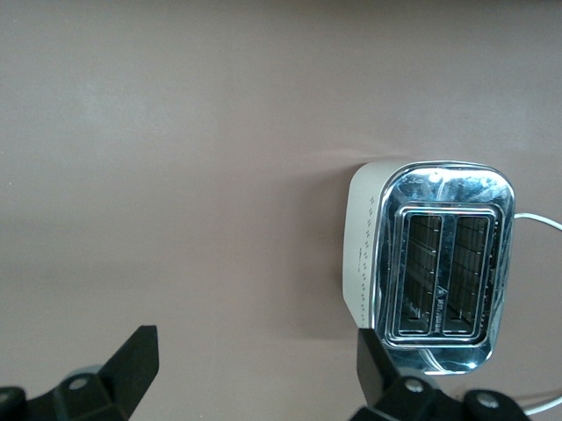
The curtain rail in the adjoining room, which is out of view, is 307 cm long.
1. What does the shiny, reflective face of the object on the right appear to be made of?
It appears to be made of polished metal.
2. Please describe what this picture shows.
The picture shows a white toaster with a shiny silver top and a white cord on a plain pale surface, with two black gripper fingers at the bottom edge.
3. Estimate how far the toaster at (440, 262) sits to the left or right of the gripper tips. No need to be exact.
7 in right
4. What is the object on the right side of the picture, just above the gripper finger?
It is a two-slot toaster.
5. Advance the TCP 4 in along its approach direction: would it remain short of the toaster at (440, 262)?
yes
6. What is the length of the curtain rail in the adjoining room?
The curtain rail is 307 cm long.
